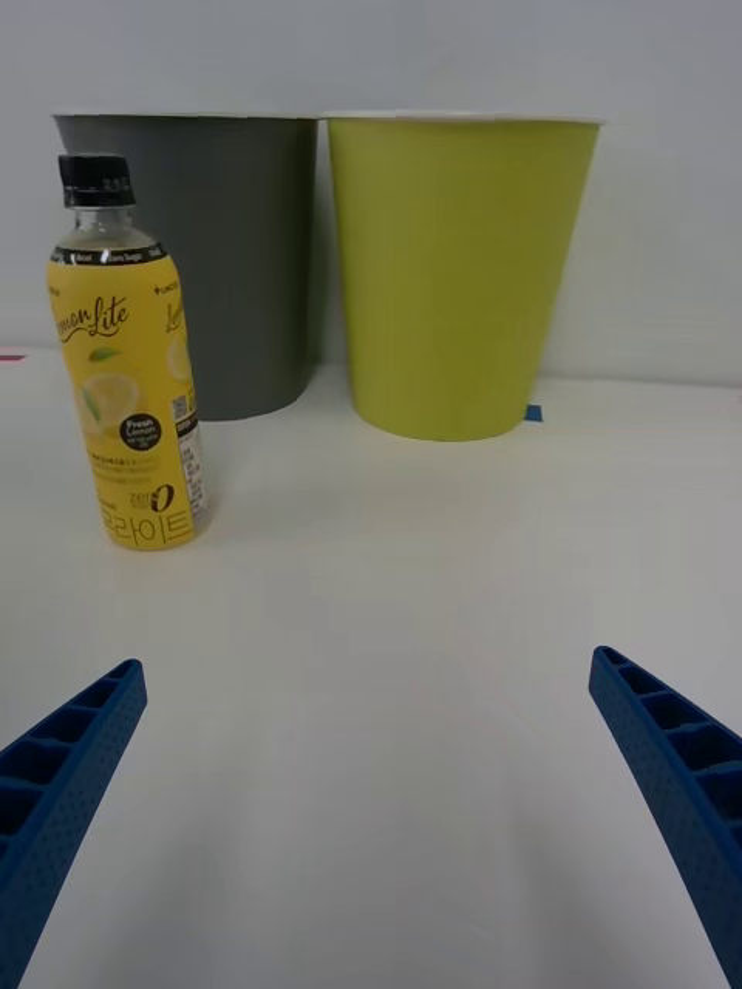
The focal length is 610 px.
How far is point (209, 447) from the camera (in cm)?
47.7
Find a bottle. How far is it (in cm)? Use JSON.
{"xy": [132, 371], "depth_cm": 30.0}
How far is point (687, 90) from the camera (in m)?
0.497
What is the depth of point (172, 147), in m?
0.397
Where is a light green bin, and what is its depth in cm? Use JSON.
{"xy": [455, 278], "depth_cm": 41.9}
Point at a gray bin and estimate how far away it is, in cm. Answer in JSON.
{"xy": [231, 263], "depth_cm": 45.0}
